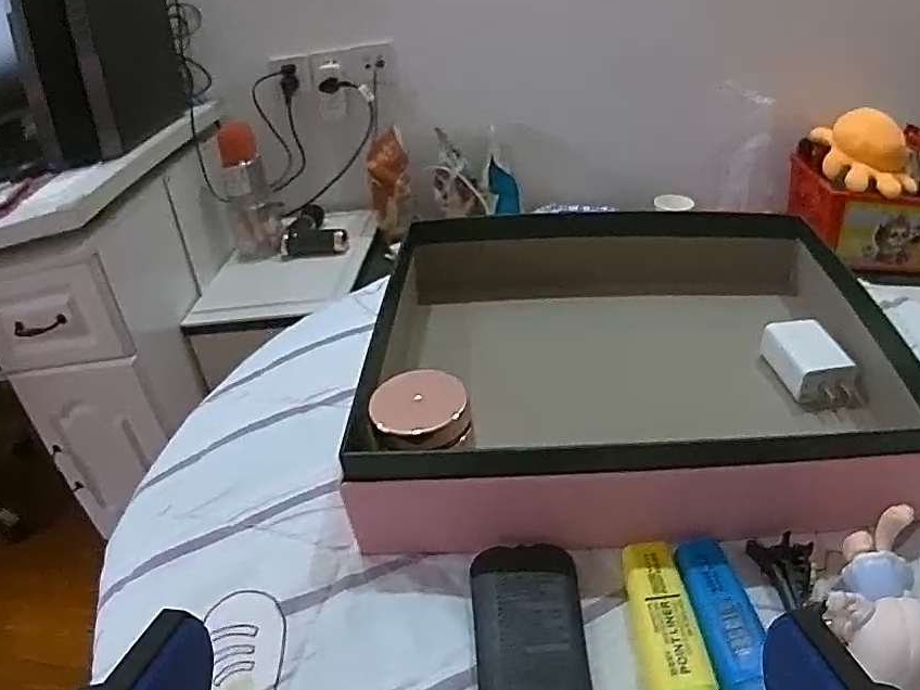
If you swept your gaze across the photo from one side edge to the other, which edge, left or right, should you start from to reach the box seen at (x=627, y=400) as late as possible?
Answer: left
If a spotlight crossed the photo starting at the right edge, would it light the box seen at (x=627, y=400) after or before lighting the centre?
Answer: before
